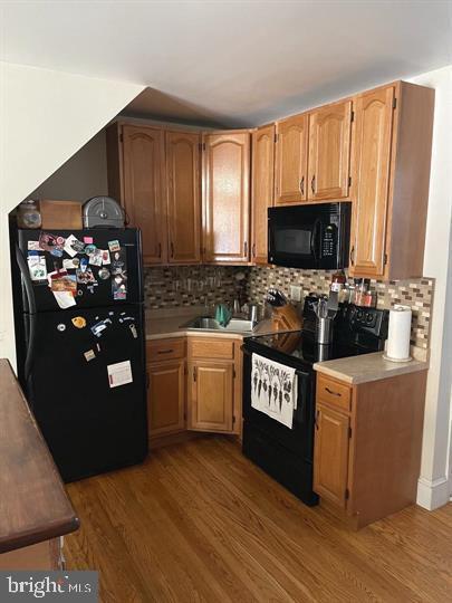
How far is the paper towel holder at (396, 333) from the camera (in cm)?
253.3
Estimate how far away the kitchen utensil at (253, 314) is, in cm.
369.6
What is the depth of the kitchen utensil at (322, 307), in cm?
298.8
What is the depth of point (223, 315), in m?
3.509
